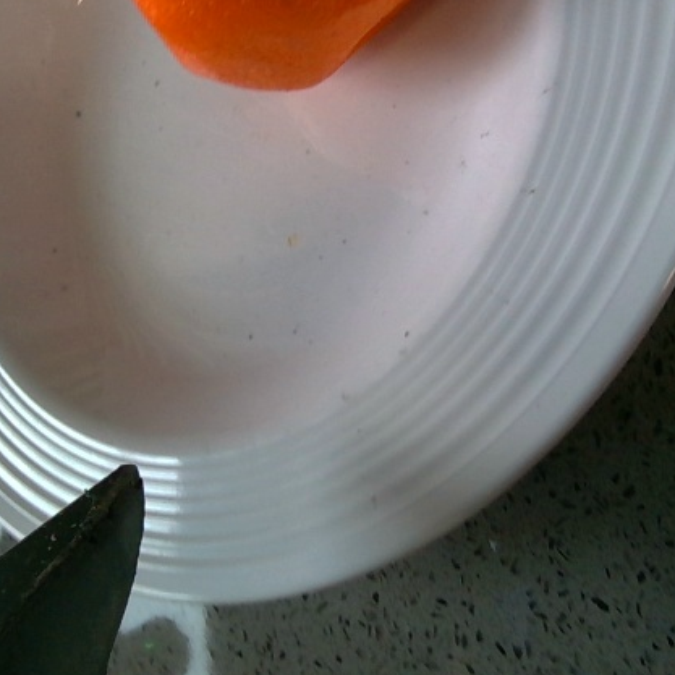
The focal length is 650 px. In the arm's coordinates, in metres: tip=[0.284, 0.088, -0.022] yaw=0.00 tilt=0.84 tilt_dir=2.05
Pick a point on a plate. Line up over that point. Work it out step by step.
Plate: at (334, 303)
Going straight down, the gripper lands at: (415, 486)
Offset right in the image ≈ -0.030 m
Offset up in the image ≈ 0.040 m
Image right, in the arm's axes = (cos(yaw), sin(yaw)) = (cos(0.00), sin(0.00)) = (1.000, 0.000)
Image up, in the arm's axes = (-sin(yaw), cos(yaw)) = (0.000, 1.000)
Move = offset right × image right + offset up × image up = -0.030 × (1.000, 0.000) + 0.040 × (0.000, 1.000) = (-0.030, 0.040) m
Target = tip + move = (0.284, 0.088) + (-0.030, 0.040) = (0.254, 0.128) m
Distance to move = √((-0.030)² + 0.040²) = 0.050 m
Lined up before the move (within 0.02 m)? 0.050 ≥ 0.02, so no
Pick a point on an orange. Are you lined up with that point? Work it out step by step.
Orange: at (266, 18)
Going straight down, the gripper lands at: (415, 486)
Offset right in the image ≈ -0.017 m
Offset up in the image ≈ 0.075 m
Image right, in the arm's axes = (cos(yaw), sin(yaw)) = (cos(0.00), sin(0.00)) = (1.000, 0.000)
Image up, in the arm's axes = (-sin(yaw), cos(yaw)) = (0.000, 1.000)
Move = offset right × image right + offset up × image up = -0.017 × (1.000, 0.000) + 0.075 × (0.000, 1.000) = (-0.017, 0.075) m
Target = tip + move = (0.284, 0.088) + (-0.017, 0.075) = (0.267, 0.163) m
Distance to move = √((-0.017)² + 0.075²) = 0.077 m
Lined up (within 0.02 m)? 0.077 ≥ 0.02, so no
